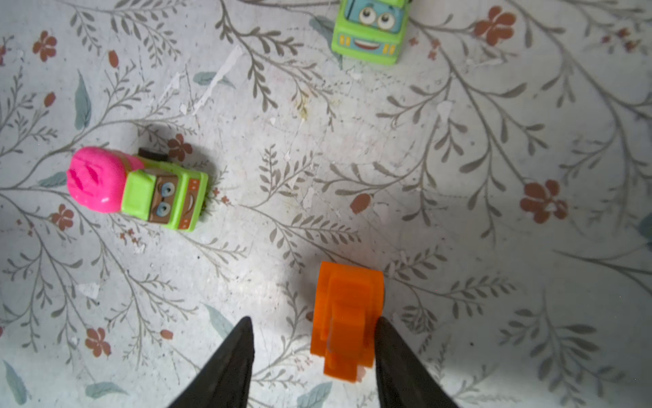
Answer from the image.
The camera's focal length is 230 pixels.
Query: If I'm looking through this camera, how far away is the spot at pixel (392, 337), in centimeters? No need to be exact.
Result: 8
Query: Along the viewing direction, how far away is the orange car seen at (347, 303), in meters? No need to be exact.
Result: 0.09
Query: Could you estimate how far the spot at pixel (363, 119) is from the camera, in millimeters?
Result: 111
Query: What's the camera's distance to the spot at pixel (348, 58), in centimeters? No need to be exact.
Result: 11
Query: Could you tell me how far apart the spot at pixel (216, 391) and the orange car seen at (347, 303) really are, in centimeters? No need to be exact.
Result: 5
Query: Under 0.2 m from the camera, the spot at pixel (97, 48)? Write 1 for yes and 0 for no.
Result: 1
